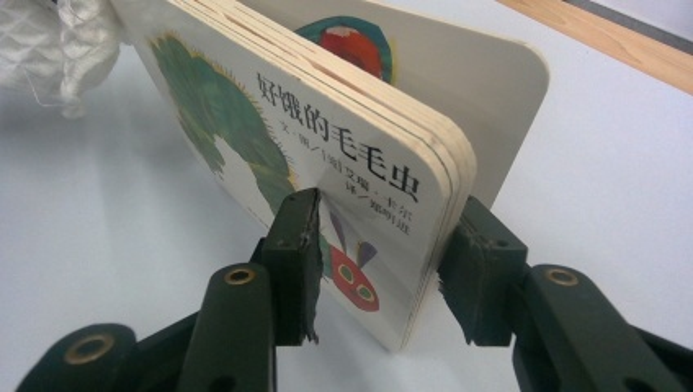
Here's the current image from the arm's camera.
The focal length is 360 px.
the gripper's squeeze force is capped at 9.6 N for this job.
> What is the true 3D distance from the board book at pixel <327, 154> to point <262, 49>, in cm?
2.7
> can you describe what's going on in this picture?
a dark two-fingered gripper has its jaws on either side of a thick-paged children's book standing partly open on a white surface. the cover has chinese text and a green caterpillar with a red head. there's a white textured item in the top left corner and a strip of wood-coloured edge at the top right.
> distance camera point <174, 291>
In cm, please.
18.4
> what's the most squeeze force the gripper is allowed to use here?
the squeeze force is capped at 9.6 N.
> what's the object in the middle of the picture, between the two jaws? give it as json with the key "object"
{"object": "children's board book"}
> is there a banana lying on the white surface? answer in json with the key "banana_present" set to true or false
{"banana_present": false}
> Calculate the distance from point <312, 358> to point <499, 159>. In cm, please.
11.7
